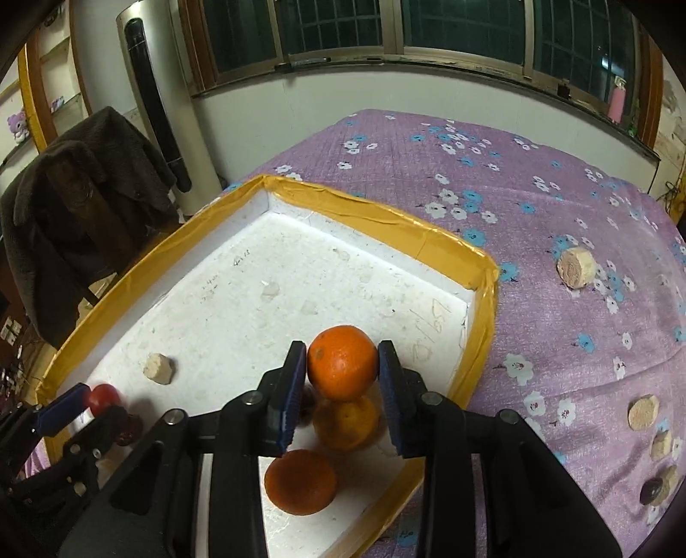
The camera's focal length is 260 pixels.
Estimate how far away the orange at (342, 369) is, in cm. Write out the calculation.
True size ≈ 3.2 cm
Opposite edges: (342, 325), (342, 401)
Size in the image = 401 - 325 = 76 px
Depth = focal length × true size / size in the image = 260 × 3.2 / 76 = 10.9 cm
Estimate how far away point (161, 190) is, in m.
0.703
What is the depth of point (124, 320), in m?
0.162
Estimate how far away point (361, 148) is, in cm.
35.2
